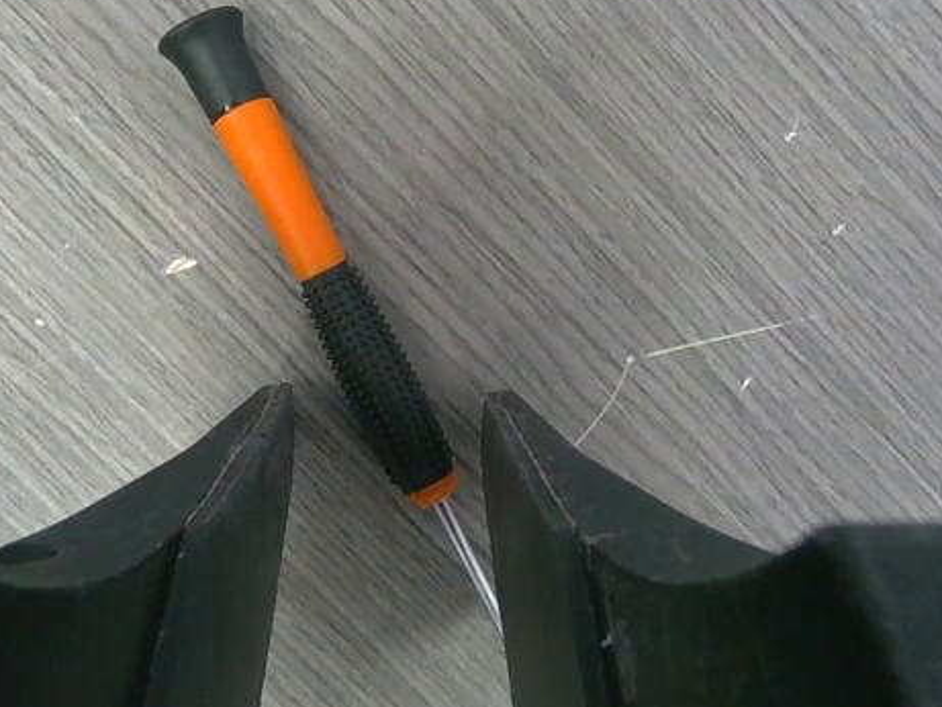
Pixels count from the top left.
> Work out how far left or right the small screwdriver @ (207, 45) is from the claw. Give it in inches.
Something like 1.2 inches to the left.
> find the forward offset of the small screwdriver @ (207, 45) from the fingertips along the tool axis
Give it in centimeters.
The small screwdriver @ (207, 45) is 3.8 centimeters ahead.
